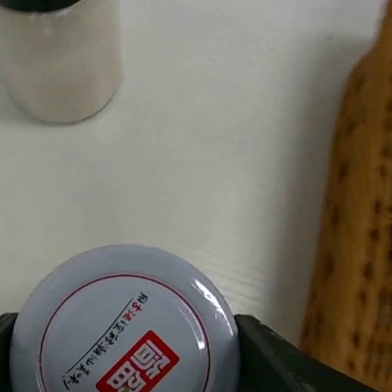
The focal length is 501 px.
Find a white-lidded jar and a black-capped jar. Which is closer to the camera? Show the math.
White-lidded jar: pixel (125, 341), depth ≈ 12.7 cm
Black-capped jar: pixel (50, 20), depth ≈ 18.7 cm
Compare the depths: 12.7 < 18.7
Closer to the camera: white-lidded jar
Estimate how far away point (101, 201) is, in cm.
26.2
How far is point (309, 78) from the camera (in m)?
0.279
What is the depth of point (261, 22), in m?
0.284
